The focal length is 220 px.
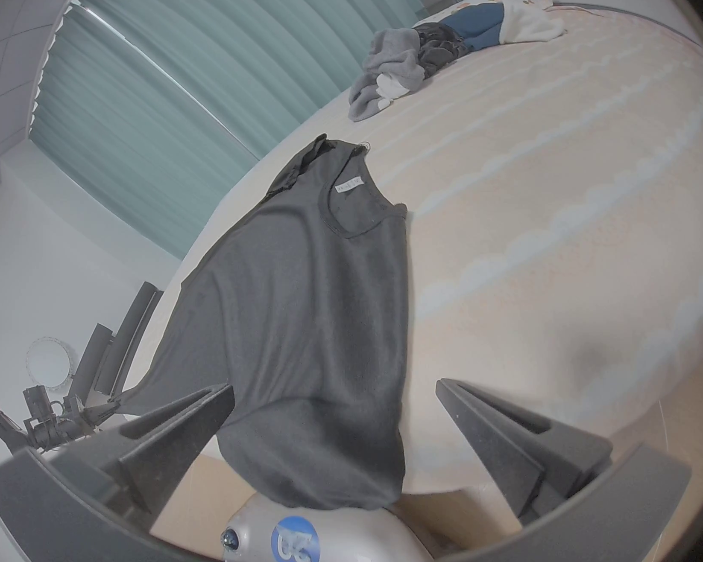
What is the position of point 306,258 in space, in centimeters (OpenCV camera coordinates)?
(-4.3, -2.2, 21.3)

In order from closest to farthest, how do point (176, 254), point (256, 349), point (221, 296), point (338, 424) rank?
1. point (338, 424)
2. point (256, 349)
3. point (221, 296)
4. point (176, 254)

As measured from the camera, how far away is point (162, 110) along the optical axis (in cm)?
103.3

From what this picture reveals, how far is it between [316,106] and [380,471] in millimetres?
1756

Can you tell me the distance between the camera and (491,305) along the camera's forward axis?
100mm

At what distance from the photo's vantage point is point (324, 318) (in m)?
0.15

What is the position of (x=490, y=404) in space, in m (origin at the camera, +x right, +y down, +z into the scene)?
(0.052, 0.045, 0.069)

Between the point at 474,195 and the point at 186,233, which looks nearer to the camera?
the point at 474,195

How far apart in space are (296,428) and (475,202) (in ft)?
0.61

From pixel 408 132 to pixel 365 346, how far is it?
0.27 m

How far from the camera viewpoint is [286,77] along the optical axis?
108.6 centimetres

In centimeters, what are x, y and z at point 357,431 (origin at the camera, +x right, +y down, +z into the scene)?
(0.4, 7.8, 10.3)

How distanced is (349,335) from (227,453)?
149mm

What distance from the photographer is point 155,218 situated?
173.9 centimetres

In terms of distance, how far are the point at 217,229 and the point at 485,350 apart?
2.786 feet

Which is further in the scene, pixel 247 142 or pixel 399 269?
pixel 247 142

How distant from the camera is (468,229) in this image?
0.427 feet

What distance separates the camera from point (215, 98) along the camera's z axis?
3.575 feet

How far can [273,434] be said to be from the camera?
0.12m

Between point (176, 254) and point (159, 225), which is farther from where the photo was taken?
point (176, 254)

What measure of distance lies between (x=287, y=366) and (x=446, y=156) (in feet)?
0.73

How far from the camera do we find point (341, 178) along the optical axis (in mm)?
270

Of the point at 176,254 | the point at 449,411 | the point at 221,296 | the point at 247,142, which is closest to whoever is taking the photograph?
the point at 449,411
